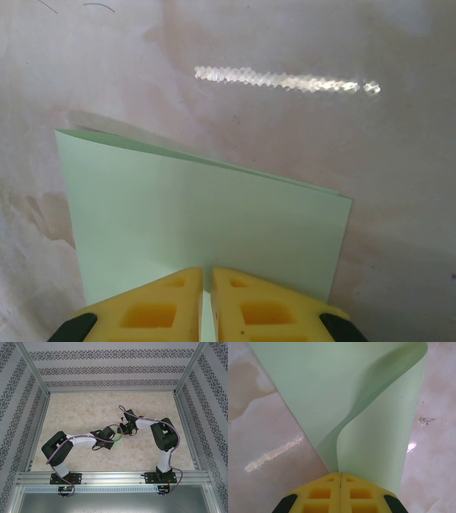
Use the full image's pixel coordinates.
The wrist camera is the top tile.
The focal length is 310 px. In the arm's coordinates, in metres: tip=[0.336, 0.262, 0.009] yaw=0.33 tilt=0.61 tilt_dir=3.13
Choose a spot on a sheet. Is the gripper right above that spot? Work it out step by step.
Sheet: pixel (193, 210)
Where the gripper would land: (210, 281)
Offset right in the image ≈ -0.005 m
Offset up in the image ≈ 0.024 m
Image right, in the arm's axes = (cos(yaw), sin(yaw)) = (cos(0.33), sin(0.33)) = (0.946, 0.324)
Image up, in the arm's axes = (-sin(yaw), cos(yaw)) = (-0.324, 0.946)
Move = offset right * image right + offset up * image up = -0.005 * (0.946, 0.324) + 0.024 * (-0.324, 0.946) = (-0.013, 0.021) m
Goal = tip + move = (0.336, 0.262) + (-0.013, 0.021) = (0.323, 0.283) m
Distance to move = sqrt((-0.013)^2 + 0.021^2) = 0.025 m
Lined up (within 0.02 m)? 0.025 >= 0.02, so no
